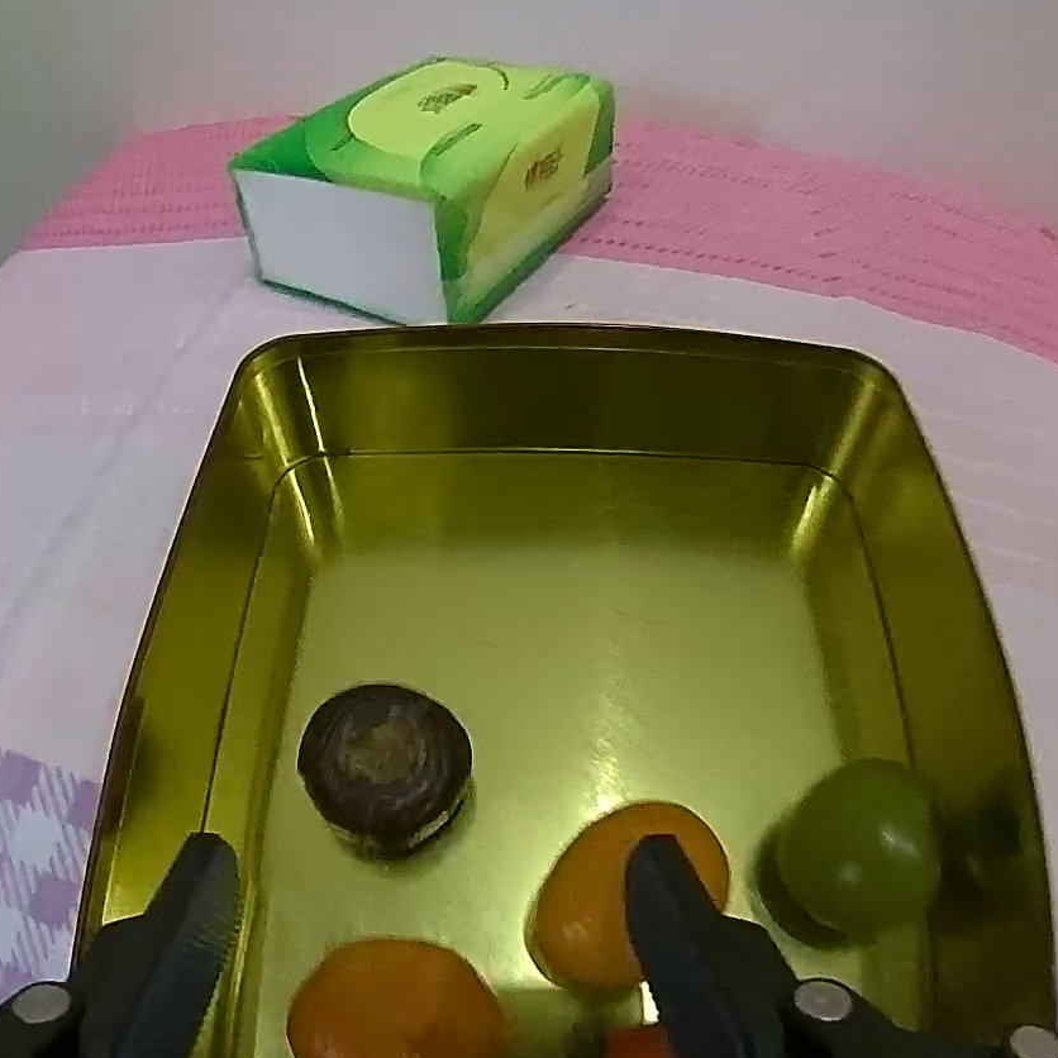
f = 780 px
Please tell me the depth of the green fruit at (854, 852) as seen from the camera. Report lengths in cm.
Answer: 13.4 centimeters
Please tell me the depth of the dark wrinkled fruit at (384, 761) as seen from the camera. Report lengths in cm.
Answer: 16.0 centimeters
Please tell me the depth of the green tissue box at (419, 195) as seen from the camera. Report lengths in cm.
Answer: 21.4 centimeters
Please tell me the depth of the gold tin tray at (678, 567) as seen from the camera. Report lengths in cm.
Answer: 20.2 centimeters
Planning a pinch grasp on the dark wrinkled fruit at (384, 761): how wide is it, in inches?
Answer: 1.4 inches
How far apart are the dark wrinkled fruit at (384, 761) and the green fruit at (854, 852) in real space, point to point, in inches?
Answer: 3.9 inches
